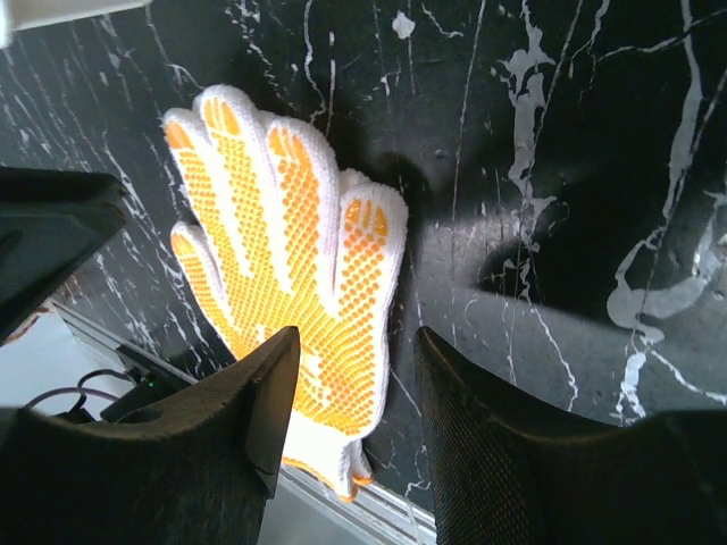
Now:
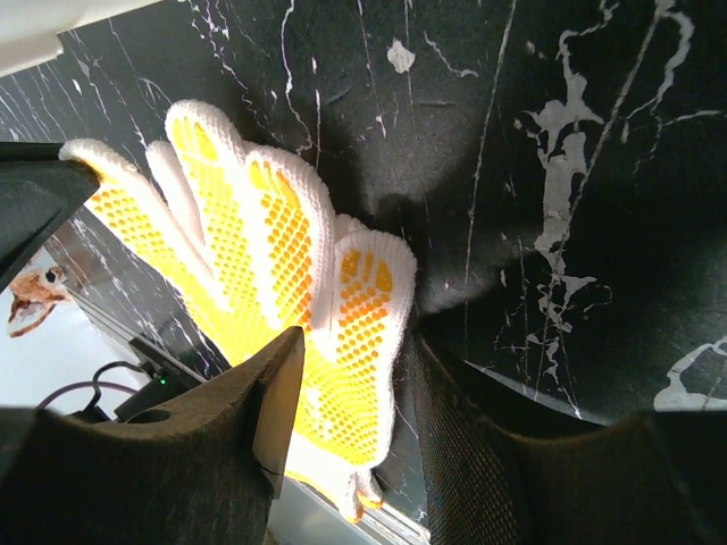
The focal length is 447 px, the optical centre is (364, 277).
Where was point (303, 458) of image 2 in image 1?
[300, 437]
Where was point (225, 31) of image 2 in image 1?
[256, 15]
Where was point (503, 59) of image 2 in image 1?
[482, 20]
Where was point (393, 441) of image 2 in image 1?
[387, 403]
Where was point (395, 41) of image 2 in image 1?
[399, 12]
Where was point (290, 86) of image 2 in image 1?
[310, 59]
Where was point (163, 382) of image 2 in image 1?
[151, 384]
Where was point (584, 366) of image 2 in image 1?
[551, 282]
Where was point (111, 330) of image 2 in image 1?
[96, 341]
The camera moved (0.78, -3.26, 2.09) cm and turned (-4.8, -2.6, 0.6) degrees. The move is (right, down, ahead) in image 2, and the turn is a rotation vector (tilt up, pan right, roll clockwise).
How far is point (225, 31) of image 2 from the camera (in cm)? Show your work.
Same point in image 1: (256, 15)
Lens distortion: small
Without the rotation = (256, 15) rotated by (4.8, 2.6, -0.6) degrees = (269, -34)
Disparity in y = -34 - 31 = -65 px
Pixels from centre = -34 - 277 = -311 px
Depth = (focal length · move down - pixels from centre · move ahead) / disparity = (447 · (-3.26) - (-311) · 2.09) / (-65) = (-1457.22 - (-649.99)) / (-65) = -807.23 / (-65) = 12.4 cm
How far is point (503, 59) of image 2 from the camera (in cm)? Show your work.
Same point in image 1: (482, 20)
Lens distortion: small
Without the rotation = (482, 20) rotated by (4.8, 2.6, -0.6) degrees = (508, -38)
Disparity in y = -38 - 59 = -97 px
Pixels from centre = -38 - 277 = -315 px
Depth = (focal length · move down - pixels from centre · move ahead) / disparity = (447 · (-3.26) - (-315) · 2.09) / (-97) = (-1457.22 - (-658.35)) / (-97) = -798.87 / (-97) = 8.2 cm
